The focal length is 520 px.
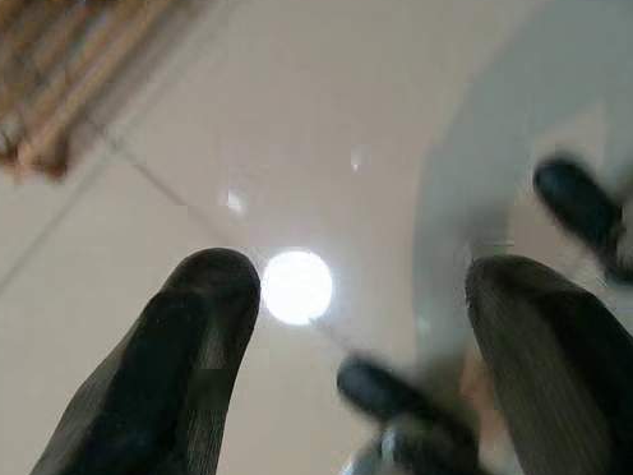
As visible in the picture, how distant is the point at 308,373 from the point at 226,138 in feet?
1.10

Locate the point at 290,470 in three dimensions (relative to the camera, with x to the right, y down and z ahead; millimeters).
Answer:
(-35, 306, 690)

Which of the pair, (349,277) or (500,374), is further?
(349,277)

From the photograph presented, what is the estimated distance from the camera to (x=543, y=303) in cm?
7.5

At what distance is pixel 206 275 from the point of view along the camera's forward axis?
86 millimetres

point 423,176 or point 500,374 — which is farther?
point 423,176

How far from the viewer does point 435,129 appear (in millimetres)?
696

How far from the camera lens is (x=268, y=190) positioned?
2.321ft

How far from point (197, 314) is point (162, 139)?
0.70 m

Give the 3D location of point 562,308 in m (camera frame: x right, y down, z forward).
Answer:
(0.034, 0.010, 0.073)

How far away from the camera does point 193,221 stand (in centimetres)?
72.0

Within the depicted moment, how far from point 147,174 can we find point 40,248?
7.75 inches

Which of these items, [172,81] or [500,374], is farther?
[172,81]

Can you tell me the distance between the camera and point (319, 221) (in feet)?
2.29

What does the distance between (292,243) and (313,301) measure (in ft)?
0.27

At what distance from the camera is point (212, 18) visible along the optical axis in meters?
0.72

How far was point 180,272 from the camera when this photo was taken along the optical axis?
9.1 cm

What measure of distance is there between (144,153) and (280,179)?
0.20 meters

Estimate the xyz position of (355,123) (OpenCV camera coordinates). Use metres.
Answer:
(0.052, -0.154, 0.701)

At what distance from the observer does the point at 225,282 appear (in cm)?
8.5

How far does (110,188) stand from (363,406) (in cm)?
45.6
